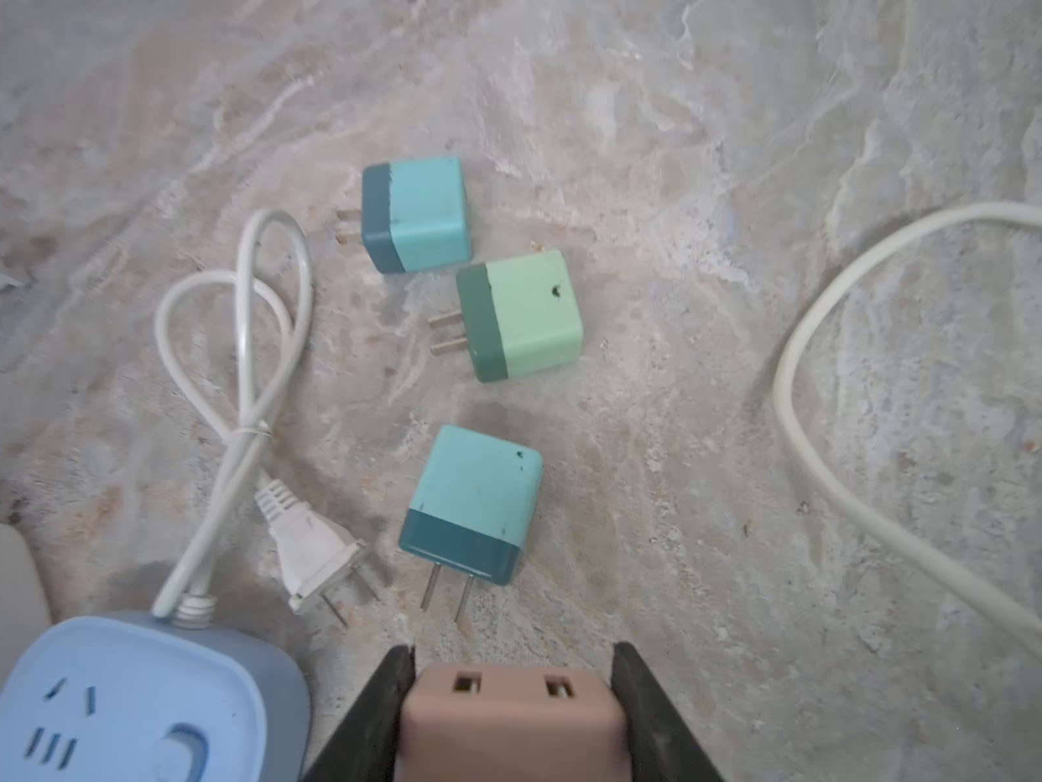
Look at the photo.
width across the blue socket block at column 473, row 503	4.1 cm.
